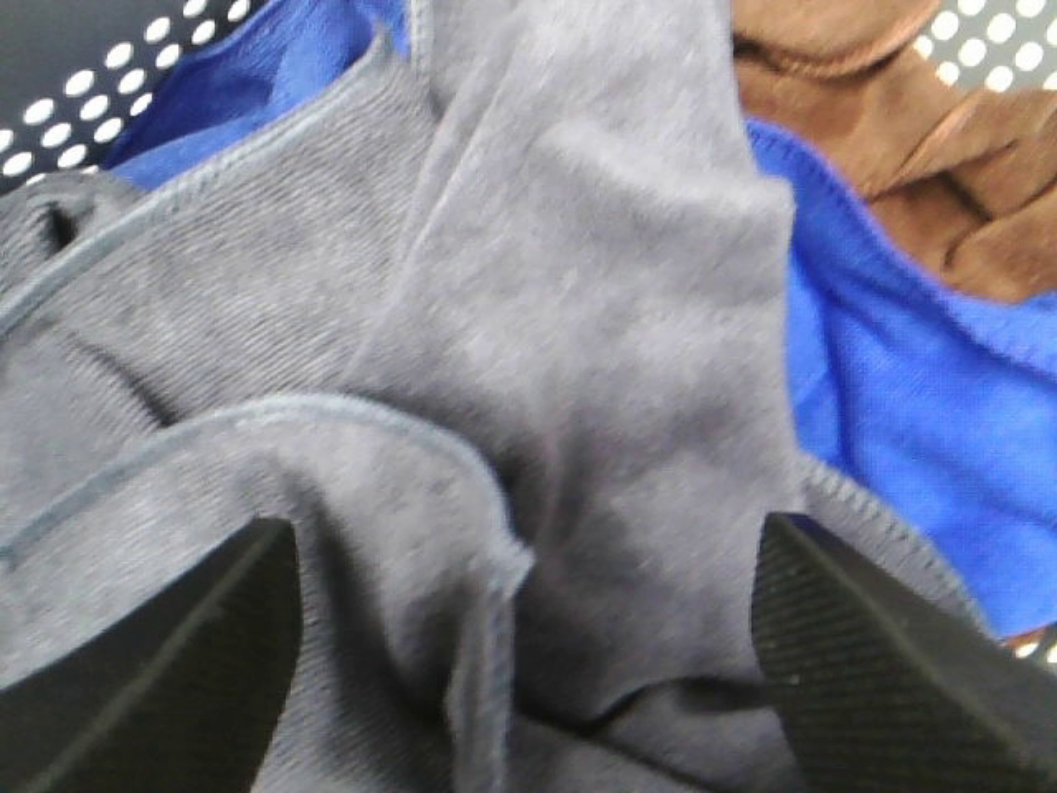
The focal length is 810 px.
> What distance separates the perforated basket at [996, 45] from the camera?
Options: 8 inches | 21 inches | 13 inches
8 inches
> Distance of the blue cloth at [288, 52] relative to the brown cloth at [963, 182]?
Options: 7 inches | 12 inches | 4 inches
7 inches
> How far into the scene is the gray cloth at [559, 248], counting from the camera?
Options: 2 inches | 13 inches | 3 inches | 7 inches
7 inches
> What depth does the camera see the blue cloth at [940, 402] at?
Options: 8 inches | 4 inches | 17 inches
8 inches
